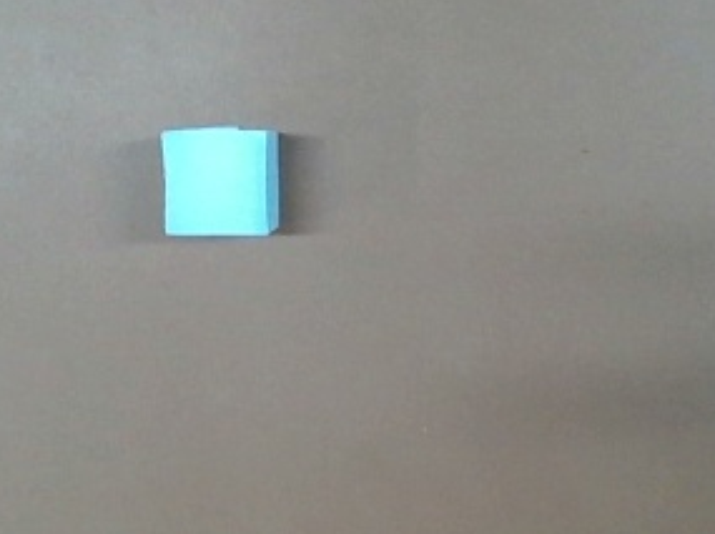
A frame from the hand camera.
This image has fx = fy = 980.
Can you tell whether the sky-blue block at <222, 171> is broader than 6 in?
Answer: no
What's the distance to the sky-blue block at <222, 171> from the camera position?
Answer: Approximately 22 in.
